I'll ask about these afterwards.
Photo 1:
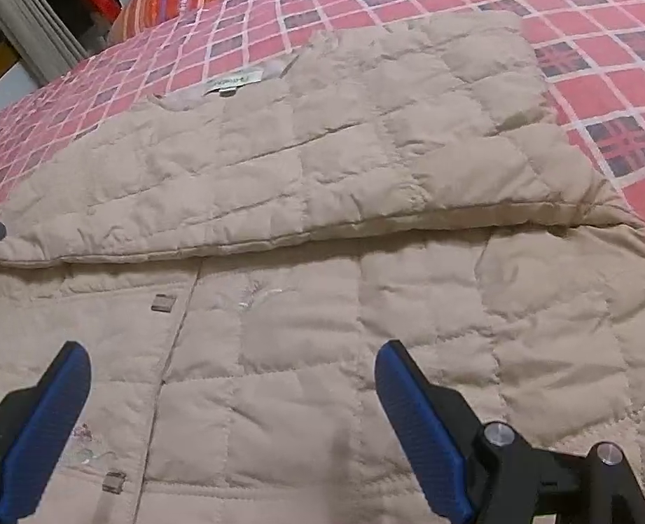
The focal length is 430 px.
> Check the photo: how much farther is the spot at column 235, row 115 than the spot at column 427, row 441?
20.7 centimetres
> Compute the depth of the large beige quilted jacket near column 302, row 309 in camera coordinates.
19.4 centimetres
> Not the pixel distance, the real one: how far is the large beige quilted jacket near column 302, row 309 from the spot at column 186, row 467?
8.7 centimetres
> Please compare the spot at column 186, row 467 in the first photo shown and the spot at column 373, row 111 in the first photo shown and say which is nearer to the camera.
the spot at column 186, row 467 in the first photo shown
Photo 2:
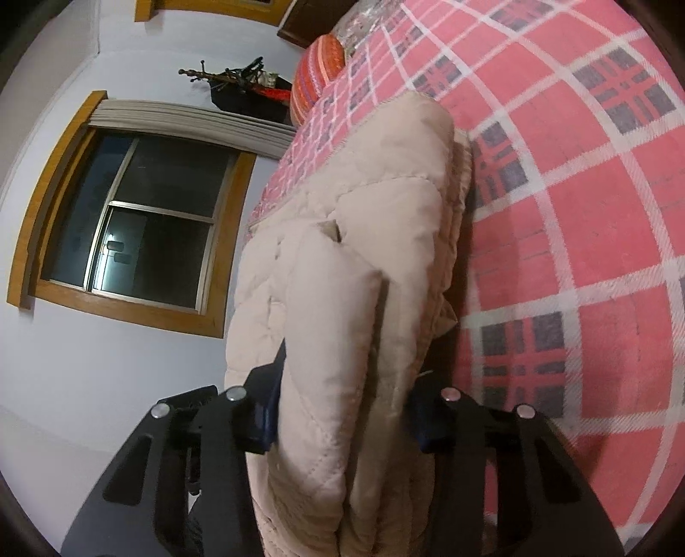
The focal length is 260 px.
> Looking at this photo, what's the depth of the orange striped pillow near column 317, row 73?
93.3 centimetres
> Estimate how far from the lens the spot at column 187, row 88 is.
149.8 centimetres
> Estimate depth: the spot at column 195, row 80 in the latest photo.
150.5 centimetres
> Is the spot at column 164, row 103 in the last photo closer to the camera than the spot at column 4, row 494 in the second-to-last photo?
no
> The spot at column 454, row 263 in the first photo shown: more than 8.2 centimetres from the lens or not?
yes
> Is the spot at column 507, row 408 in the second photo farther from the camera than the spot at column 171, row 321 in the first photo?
no
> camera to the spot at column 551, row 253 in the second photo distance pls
8.1 centimetres
